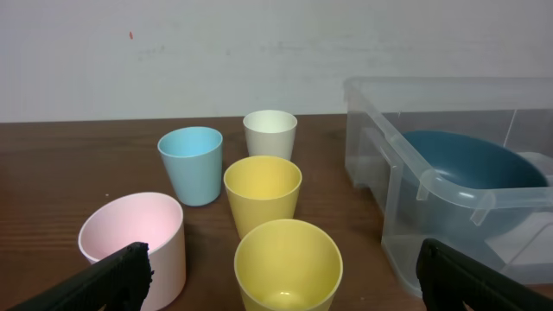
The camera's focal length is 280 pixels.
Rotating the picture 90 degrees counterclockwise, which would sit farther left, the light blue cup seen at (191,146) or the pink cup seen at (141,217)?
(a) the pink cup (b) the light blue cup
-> b
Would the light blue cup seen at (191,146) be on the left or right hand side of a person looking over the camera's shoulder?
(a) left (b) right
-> a
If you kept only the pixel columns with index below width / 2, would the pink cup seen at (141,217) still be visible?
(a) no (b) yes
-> b
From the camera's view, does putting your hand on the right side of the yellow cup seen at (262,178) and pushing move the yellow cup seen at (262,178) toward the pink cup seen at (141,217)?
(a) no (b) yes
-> b
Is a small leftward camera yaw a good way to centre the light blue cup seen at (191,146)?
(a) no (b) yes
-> b
